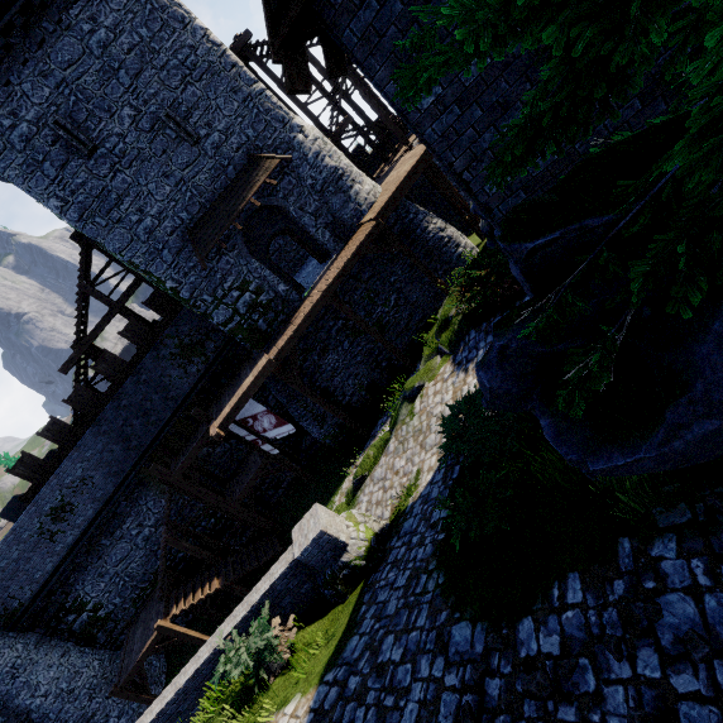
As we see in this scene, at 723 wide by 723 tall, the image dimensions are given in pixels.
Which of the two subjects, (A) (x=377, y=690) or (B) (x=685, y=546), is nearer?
(B) (x=685, y=546)

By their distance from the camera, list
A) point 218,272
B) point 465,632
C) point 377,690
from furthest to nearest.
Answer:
point 218,272, point 377,690, point 465,632

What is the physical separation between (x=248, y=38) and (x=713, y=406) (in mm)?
25300

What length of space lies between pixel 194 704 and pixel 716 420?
1313 cm

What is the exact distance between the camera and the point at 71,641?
2060 centimetres

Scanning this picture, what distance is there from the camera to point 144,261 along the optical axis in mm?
17985

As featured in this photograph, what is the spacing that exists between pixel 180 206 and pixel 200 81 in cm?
514

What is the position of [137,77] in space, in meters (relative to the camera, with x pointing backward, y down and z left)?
(-16.88, -11.29, 8.92)

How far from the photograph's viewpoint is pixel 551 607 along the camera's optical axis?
462cm

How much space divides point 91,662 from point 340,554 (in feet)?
61.3

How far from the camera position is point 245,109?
18.3m

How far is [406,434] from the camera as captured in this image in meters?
13.1

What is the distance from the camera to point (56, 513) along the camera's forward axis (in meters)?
19.5

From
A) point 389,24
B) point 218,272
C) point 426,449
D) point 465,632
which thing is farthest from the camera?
point 218,272

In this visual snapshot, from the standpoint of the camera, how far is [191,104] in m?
17.6

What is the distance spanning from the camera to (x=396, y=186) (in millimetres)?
18205

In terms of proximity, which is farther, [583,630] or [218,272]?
[218,272]

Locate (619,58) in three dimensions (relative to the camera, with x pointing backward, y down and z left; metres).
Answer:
(-2.41, -1.79, -1.53)

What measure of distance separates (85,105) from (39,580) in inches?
833

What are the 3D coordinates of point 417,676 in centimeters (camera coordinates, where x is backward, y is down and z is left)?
(-554, 447, -80)

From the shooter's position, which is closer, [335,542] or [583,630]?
[583,630]

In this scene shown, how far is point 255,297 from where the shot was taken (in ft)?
64.6

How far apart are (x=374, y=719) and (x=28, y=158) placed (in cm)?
2109
